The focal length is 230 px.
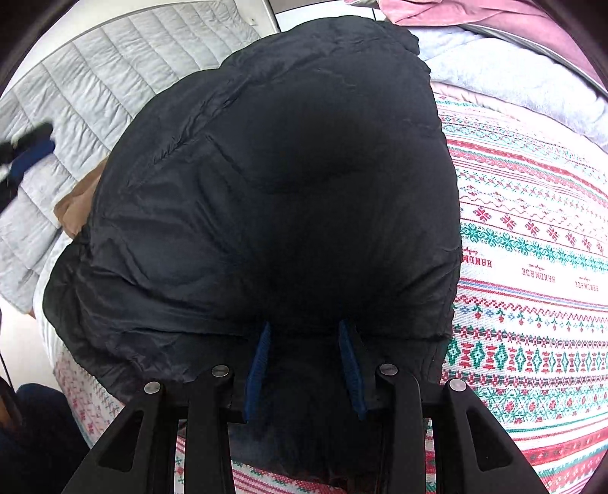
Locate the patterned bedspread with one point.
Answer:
(532, 266)

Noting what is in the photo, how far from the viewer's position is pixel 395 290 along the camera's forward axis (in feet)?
0.35

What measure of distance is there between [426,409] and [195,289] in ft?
0.42

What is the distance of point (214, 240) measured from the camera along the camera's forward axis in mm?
127

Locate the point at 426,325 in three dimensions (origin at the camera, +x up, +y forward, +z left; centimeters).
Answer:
(-3.1, 10.2, -6.2)

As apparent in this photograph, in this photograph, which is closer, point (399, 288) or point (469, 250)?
point (399, 288)

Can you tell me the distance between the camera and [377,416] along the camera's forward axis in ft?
0.20

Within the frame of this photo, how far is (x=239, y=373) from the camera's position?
74 mm

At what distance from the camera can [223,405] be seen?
6.0 centimetres

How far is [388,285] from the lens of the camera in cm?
10.8

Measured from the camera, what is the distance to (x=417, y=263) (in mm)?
106

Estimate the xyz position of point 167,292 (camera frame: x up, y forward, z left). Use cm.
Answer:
(-1.8, 12.3, 8.1)

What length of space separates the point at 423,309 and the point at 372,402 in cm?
6.0

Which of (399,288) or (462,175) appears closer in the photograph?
(399,288)

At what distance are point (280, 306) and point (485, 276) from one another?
0.490ft

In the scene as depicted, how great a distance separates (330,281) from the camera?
11.5 cm

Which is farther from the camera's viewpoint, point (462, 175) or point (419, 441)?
point (462, 175)

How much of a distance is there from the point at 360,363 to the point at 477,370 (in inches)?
3.88
